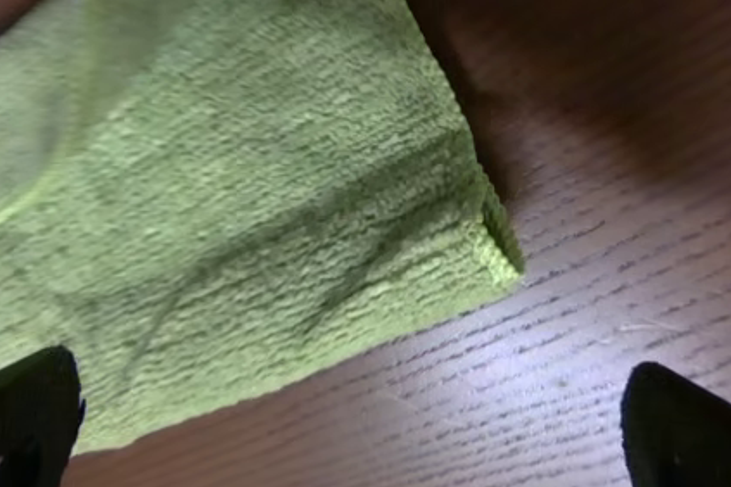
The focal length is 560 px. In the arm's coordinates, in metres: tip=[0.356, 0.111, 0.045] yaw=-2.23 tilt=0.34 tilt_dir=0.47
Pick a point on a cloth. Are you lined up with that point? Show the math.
Cloth: pixel (178, 196)
Spot straight below the gripper: (393, 313)
Error right in the image ≈ -0.065 m
Error up in the image ≈ 0.017 m
Image right, in the arm's axes = (cos(yaw), sin(yaw)) = (cos(-2.23), sin(-2.23)) = (-0.612, -0.790)
Image up, in the arm's axes = (-sin(yaw), cos(yaw)) = (0.790, -0.612)
Move = error right × image right + error up × image up = -0.065 × (-0.612, -0.790) + 0.017 × (0.790, -0.612) = (0.053, 0.041) m
Target = tip + move = (0.356, 0.111) + (0.053, 0.041) = (0.409, 0.152) m
Length of the move = √(0.053² + 0.041²) = 0.067 m
Lined up (within 0.02 m)? 0.067 ≥ 0.02, so no
